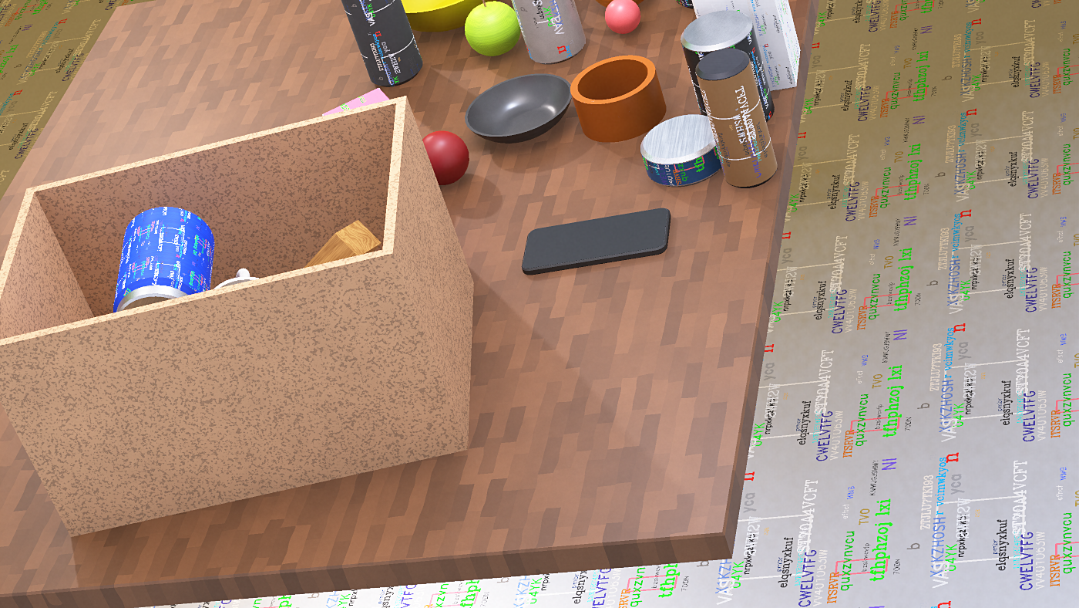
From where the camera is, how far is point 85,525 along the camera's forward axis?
215.8 cm

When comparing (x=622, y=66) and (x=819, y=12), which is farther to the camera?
(x=819, y=12)

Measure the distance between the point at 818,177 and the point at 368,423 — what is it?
1801 millimetres

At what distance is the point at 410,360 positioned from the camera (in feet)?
6.726

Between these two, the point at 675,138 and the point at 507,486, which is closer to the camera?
the point at 507,486

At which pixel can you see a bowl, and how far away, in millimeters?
(519, 108), 2556 millimeters

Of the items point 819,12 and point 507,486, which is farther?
point 819,12

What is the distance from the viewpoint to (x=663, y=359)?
7.004 ft

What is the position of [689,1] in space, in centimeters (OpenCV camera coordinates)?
(16.6, -33.6, 262.3)

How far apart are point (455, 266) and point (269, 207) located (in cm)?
18.7

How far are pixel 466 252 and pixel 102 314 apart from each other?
1.199ft

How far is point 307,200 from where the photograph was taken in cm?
225.2

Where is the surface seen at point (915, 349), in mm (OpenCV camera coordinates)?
(534, 65, 3347)

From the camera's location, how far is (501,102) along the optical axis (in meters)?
2.560

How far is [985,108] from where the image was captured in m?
3.789

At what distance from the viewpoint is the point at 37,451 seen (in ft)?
6.917

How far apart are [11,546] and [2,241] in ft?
1.841

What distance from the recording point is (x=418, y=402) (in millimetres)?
2077
